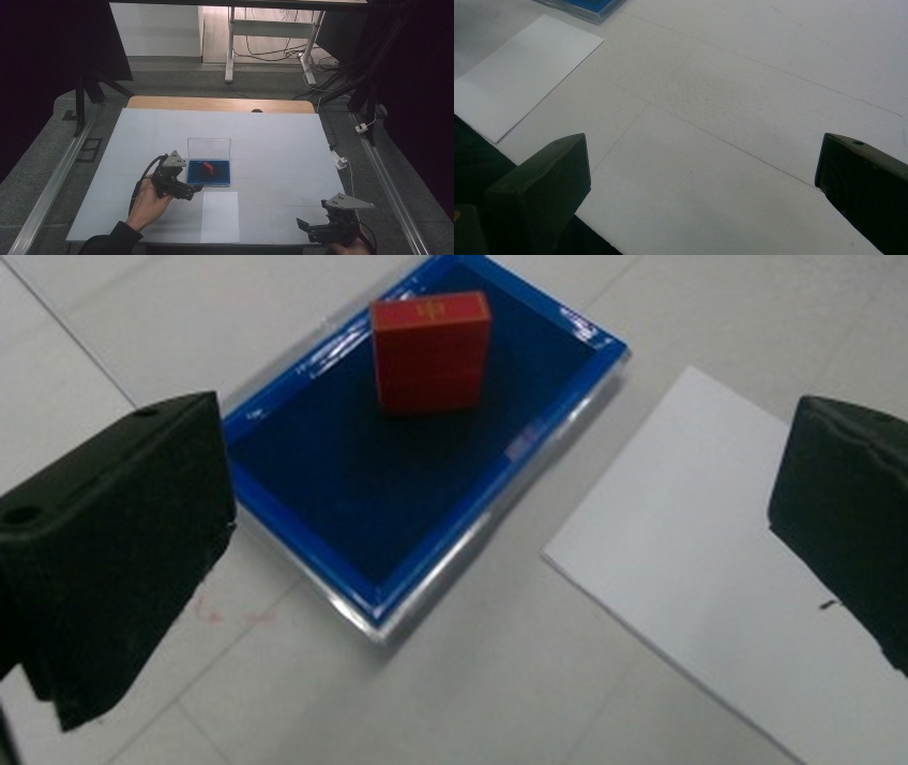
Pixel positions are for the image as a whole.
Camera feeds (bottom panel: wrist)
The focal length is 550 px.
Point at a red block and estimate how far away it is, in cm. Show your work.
Pixel: (430, 352)
Edge pixels: (373, 359), (486, 349)
Span in pixels = sqrt((486 - 373)^2 + (359 - 349)^2) = 113 px
True span ≈ 3.3 cm
Depth = focal length * true span / span in pixels = 550 * 3.3 / 113 = 16.1 cm
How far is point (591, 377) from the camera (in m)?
0.193
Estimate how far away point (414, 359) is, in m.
0.161
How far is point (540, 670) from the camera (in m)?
0.160
